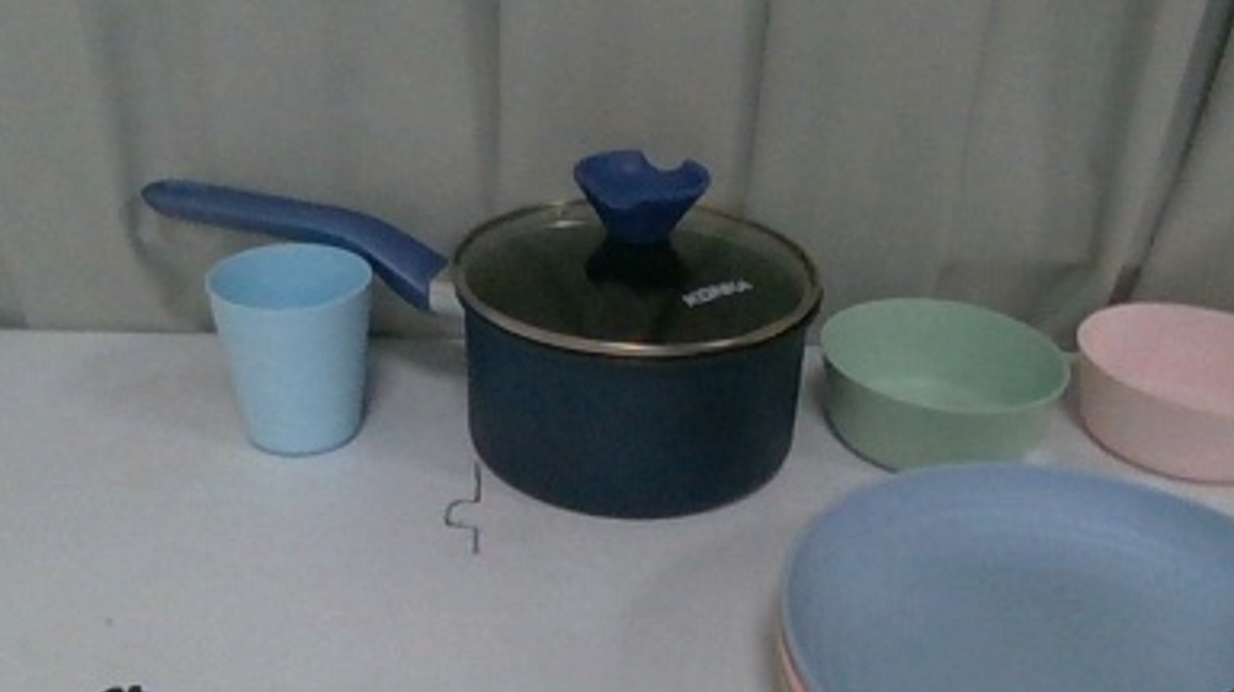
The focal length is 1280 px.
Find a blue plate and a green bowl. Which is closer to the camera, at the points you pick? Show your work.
Blue plate: at (1020, 639), depth ≈ 49.1 cm
Green bowl: at (892, 405), depth ≈ 59.0 cm
Compare the depths: 49.1 < 59.0
Answer: blue plate
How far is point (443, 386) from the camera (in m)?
0.677
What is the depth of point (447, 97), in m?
0.629
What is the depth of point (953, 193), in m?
0.655
